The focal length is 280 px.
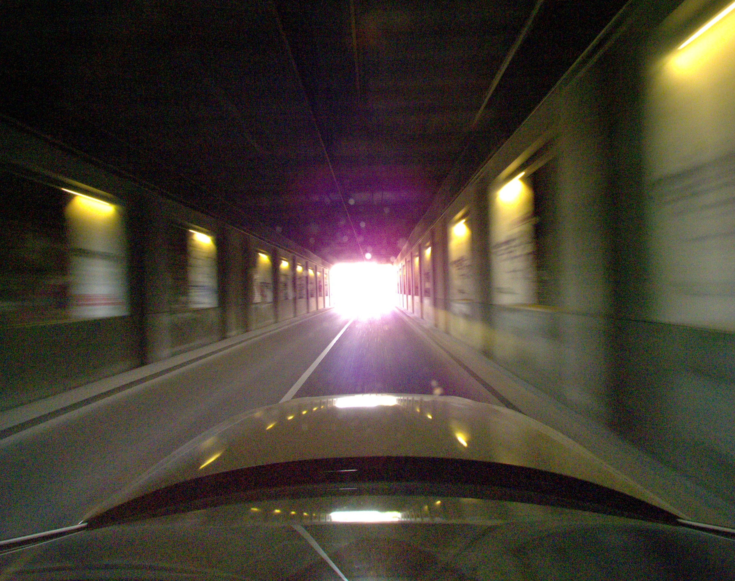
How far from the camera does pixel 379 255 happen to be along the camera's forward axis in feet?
78.6

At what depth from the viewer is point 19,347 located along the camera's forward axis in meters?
3.81

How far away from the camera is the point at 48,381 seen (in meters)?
4.13

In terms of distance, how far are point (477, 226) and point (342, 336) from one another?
546 centimetres

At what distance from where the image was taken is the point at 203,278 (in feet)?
27.7

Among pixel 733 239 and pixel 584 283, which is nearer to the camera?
pixel 733 239

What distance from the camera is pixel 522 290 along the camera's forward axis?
521 cm

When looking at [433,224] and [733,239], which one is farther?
[433,224]

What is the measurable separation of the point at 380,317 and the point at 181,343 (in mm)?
10874

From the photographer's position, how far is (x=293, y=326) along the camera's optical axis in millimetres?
12576

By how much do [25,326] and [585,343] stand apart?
291 inches

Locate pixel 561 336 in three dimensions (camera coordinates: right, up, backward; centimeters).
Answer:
(229, -56, -333)

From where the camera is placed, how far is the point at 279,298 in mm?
14246

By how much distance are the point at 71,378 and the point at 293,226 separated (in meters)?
10.3

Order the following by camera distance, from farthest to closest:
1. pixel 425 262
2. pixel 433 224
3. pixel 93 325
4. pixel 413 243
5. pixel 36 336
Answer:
1. pixel 413 243
2. pixel 425 262
3. pixel 433 224
4. pixel 93 325
5. pixel 36 336

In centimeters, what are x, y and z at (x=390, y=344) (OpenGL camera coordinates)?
(53, -158, -789)

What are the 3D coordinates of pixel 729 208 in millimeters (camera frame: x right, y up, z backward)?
(2714, 602, -2090)

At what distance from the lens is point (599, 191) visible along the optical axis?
2.85 m

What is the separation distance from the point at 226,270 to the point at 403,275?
15.0 metres

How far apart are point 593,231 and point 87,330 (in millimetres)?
7564

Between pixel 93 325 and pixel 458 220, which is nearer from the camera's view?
pixel 93 325

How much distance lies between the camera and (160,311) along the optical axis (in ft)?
21.1

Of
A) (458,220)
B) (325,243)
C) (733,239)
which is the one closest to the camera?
(733,239)
